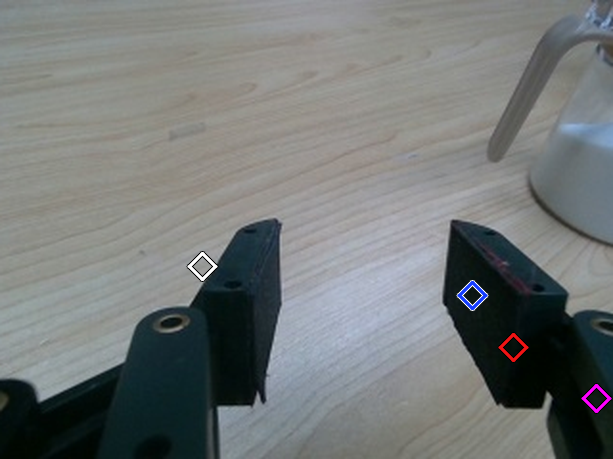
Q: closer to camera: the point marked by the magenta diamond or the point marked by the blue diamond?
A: the point marked by the magenta diamond
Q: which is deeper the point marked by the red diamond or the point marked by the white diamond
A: the point marked by the white diamond
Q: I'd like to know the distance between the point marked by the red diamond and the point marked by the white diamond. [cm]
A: about 19 centimeters
